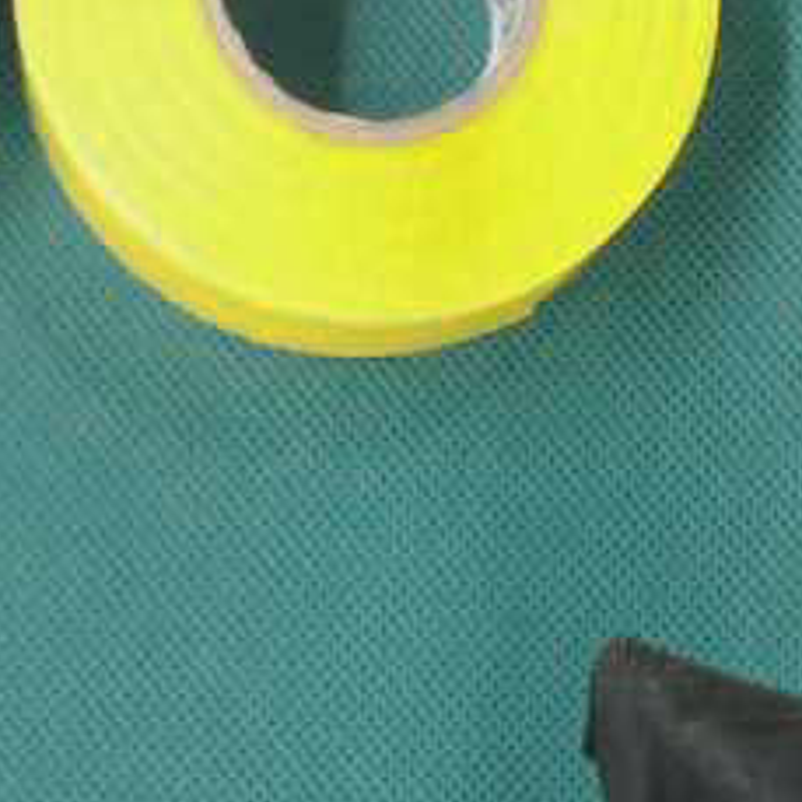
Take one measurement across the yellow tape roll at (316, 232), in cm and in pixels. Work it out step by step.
Physical size: about 7.1 cm
Edge pixels: (22, 49), (712, 49)
Size in the image = 712 - 22 = 690 px
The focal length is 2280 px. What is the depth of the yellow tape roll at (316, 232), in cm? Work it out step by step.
Depth = focal length * physical size / size in the image = 2280 * 7.1 / 690 = 23.5 cm
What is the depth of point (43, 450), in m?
0.246
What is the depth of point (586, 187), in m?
0.235
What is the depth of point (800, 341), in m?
0.254
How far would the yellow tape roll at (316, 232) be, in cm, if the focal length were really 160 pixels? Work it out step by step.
Depth = focal length * physical size / size in the image = 160 * 7.1 / 690 = 1.6 cm
